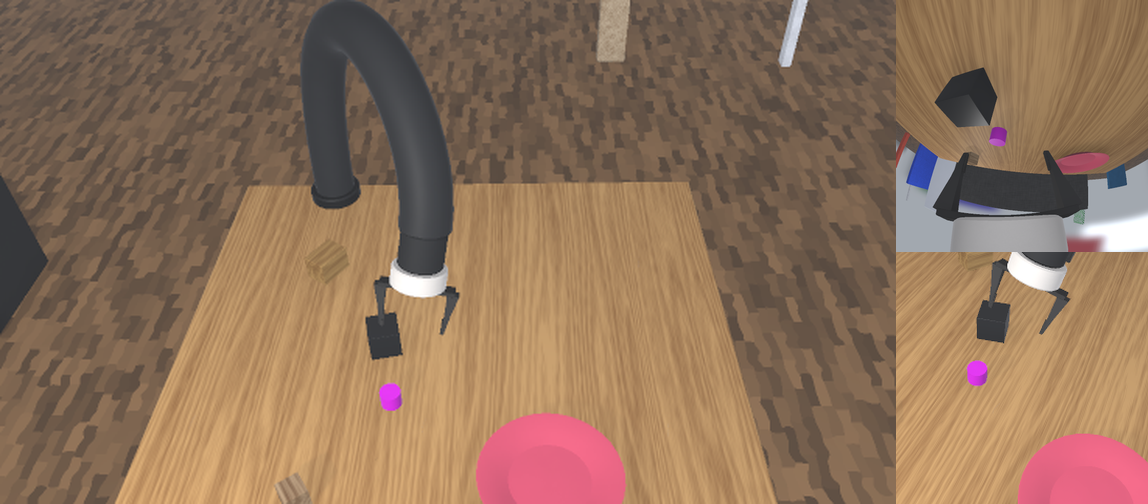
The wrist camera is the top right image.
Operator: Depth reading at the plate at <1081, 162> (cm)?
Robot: approx. 33 cm
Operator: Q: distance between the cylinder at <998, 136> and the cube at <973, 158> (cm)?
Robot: approx. 18 cm
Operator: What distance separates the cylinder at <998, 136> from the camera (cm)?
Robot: approx. 20 cm
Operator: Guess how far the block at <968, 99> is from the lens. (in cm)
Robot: approx. 9 cm
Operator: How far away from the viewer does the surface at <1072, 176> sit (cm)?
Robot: approx. 66 cm
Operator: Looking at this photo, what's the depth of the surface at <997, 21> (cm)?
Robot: approx. 8 cm
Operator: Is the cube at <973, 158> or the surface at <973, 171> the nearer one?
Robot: the cube at <973, 158>
